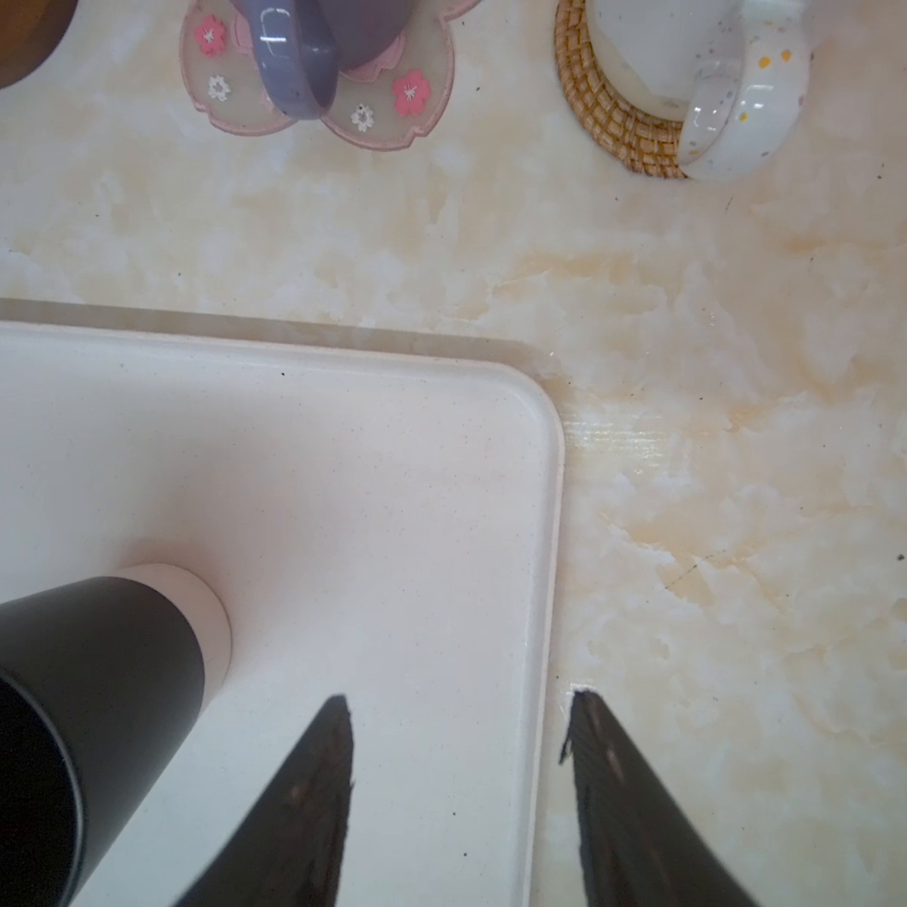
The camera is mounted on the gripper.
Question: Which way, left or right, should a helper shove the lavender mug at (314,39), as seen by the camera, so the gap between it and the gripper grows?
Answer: Left.

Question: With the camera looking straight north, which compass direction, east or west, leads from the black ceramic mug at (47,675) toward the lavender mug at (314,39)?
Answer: East.

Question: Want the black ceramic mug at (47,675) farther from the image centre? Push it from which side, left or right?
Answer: Right.

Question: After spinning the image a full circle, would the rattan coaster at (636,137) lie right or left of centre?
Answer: Right.

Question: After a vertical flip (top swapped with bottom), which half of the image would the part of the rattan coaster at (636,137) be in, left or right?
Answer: Right.

